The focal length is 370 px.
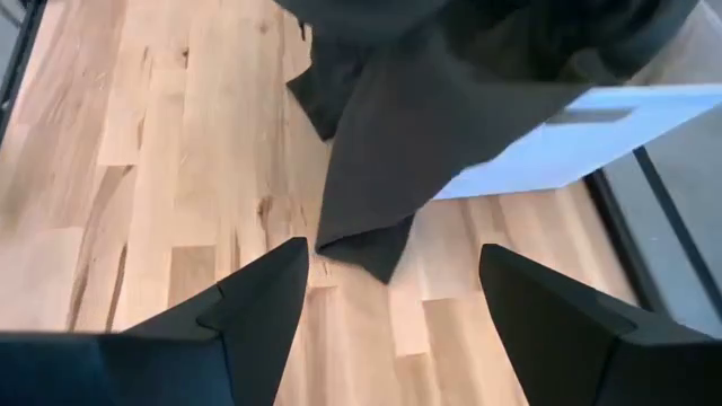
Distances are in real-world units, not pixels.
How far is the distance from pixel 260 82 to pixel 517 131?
1.201ft

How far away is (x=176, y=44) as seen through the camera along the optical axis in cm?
50.3

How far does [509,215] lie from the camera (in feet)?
1.577

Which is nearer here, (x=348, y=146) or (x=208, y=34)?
(x=348, y=146)

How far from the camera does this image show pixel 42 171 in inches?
15.70

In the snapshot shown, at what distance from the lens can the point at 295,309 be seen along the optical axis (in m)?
0.095

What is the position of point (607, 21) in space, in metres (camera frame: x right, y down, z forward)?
(0.193, -0.143, 0.283)

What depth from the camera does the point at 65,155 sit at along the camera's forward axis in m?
0.411

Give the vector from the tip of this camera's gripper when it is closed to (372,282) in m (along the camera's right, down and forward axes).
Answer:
(0.004, 0.069, 0.306)

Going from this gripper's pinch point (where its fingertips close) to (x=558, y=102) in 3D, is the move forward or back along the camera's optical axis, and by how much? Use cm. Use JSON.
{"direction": "forward", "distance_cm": 13.9}

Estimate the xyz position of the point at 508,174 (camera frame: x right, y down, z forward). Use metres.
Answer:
(0.176, -0.036, 0.435)

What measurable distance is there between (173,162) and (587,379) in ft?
1.496

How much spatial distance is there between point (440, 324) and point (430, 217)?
12.9 cm

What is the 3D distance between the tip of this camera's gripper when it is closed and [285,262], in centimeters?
3.5

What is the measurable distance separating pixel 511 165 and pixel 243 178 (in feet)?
1.022

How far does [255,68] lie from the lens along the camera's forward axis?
0.510m

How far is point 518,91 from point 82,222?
437mm

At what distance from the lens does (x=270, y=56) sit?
52.4 cm

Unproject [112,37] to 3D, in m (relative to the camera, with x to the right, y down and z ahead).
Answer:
(-0.334, -0.225, 0.489)

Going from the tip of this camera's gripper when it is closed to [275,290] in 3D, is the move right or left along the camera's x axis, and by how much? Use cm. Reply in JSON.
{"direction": "left", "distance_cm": 2.9}

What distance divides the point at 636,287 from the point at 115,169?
65.1cm

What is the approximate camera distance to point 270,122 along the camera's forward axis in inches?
18.79

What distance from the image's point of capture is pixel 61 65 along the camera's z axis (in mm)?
457
